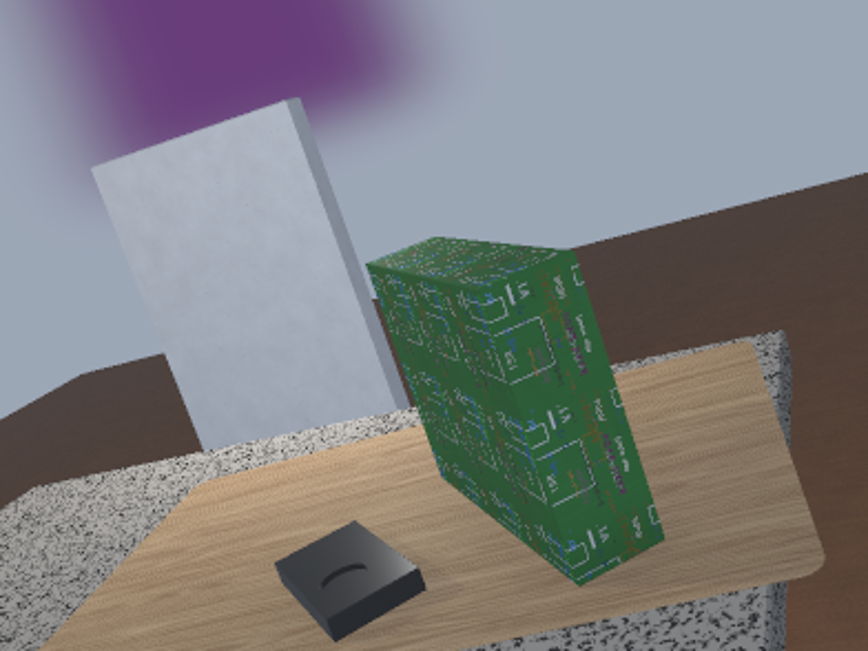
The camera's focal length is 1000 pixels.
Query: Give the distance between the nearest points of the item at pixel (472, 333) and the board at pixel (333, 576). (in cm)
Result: about 6.5 centimeters
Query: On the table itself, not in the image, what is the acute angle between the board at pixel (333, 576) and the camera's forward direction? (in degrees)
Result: about 21°
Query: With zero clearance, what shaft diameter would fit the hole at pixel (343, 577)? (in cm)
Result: about 3.1 centimeters
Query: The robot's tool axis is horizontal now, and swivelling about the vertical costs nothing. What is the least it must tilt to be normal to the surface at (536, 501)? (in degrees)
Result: about 0°
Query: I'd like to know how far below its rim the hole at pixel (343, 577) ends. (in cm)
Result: about 0.4 centimeters
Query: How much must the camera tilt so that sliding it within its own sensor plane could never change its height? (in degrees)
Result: about 77°
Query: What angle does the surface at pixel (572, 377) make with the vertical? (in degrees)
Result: about 0°
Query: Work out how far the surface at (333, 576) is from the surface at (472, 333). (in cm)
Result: about 19.7 centimeters
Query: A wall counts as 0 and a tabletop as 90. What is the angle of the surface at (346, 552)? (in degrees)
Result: about 90°
